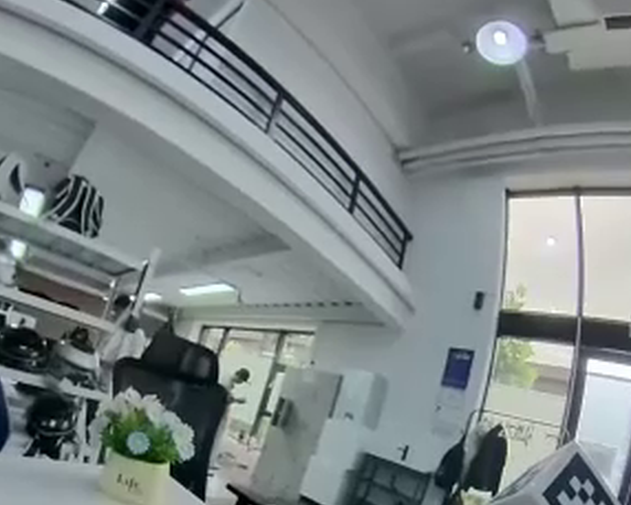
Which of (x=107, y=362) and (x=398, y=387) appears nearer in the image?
(x=107, y=362)

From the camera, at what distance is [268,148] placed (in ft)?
8.42

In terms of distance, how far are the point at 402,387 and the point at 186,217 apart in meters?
3.10

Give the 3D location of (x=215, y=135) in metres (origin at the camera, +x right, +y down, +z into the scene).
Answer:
(-0.634, -0.825, 2.308)

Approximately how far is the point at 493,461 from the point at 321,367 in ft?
7.88

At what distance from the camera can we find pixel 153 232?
382.9 cm

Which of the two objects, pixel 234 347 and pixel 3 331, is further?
pixel 234 347

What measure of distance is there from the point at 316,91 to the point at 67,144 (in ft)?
8.47

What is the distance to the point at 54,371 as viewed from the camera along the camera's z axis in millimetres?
1400

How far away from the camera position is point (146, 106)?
1942 millimetres

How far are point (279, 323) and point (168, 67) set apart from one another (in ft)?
12.67

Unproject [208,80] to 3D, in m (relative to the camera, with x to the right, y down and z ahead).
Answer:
(-0.763, -1.439, 2.693)

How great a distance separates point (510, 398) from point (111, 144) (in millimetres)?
4616

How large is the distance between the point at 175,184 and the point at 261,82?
3.974ft

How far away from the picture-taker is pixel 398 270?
3972 millimetres

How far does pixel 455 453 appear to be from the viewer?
3136 millimetres

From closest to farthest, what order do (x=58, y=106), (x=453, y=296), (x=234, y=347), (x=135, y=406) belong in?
(x=135, y=406), (x=58, y=106), (x=453, y=296), (x=234, y=347)

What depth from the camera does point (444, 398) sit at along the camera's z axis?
11.657 ft

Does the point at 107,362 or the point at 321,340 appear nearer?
the point at 107,362

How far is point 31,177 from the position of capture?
2659 millimetres

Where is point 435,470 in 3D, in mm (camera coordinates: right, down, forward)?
(1427, 2142, 3118)

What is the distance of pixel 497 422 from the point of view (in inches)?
132.17

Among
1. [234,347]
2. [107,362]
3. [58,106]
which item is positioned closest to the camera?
[107,362]
